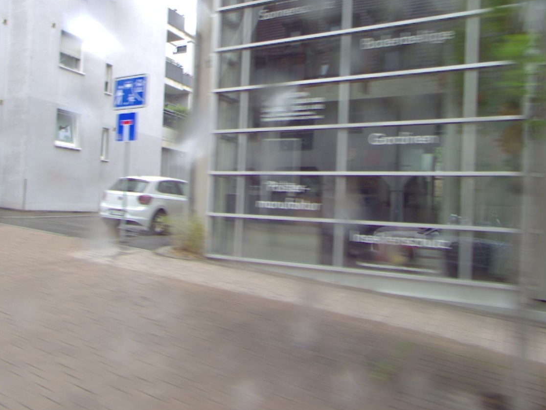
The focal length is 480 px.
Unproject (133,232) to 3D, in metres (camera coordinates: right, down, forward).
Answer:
(-3.71, 0.70, 12.46)

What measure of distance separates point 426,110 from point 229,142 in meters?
4.50

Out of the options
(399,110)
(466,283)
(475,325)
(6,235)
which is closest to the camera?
(475,325)

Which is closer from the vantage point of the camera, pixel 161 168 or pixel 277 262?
pixel 277 262

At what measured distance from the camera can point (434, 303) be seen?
6873 millimetres

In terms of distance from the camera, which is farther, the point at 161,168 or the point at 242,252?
the point at 161,168

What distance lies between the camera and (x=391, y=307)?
21.4 feet

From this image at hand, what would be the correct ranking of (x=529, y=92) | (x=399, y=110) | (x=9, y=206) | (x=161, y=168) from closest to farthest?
(x=529, y=92) < (x=399, y=110) < (x=9, y=206) < (x=161, y=168)

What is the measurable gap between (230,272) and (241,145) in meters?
2.82

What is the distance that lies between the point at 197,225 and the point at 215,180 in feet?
3.13

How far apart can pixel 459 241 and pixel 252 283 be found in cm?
417

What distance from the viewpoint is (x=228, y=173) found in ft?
30.8

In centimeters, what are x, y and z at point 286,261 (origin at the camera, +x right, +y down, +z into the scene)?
(23, 97, 877)

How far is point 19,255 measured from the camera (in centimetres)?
737

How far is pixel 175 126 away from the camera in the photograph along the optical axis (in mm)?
25591

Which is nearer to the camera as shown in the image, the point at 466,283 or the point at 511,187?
the point at 466,283

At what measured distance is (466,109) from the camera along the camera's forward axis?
7.33 meters

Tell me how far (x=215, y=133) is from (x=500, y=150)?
16.4 ft

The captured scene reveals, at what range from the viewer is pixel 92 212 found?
58.9ft

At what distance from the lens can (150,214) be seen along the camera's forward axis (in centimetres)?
1170

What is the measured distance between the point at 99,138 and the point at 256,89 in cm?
1193

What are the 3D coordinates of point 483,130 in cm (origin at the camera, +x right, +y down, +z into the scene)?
(306, -106, 745)

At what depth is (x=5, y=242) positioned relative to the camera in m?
8.49
